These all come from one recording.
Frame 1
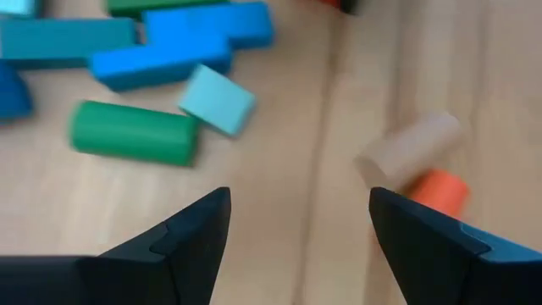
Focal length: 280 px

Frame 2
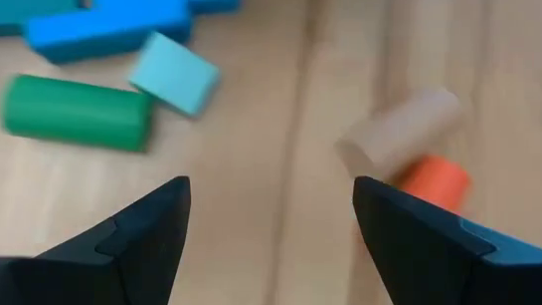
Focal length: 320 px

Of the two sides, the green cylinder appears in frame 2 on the left.
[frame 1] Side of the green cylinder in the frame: left.
